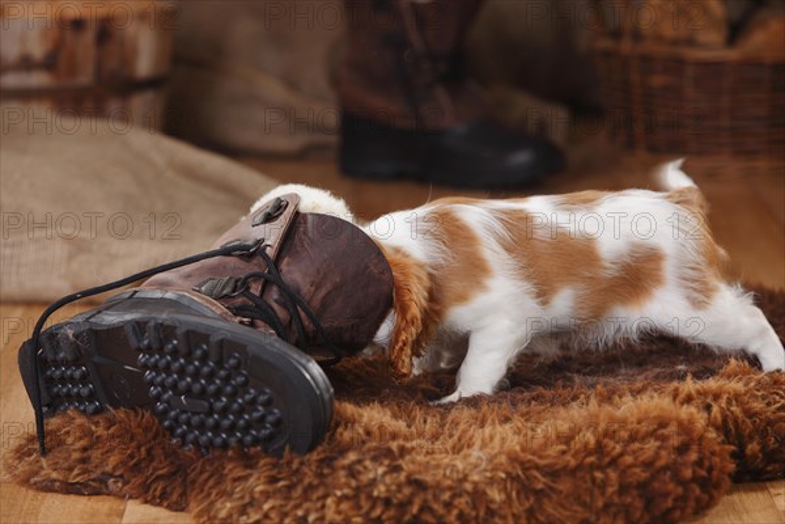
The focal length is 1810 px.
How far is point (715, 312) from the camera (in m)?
1.655
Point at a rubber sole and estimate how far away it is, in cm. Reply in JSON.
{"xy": [185, 376], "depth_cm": 144.9}
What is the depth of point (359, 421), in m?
1.504
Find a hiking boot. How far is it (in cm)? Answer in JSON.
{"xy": [223, 336], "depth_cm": 142.4}
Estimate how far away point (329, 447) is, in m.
1.457
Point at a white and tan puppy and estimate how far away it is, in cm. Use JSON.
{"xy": [558, 277], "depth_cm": 163.3}
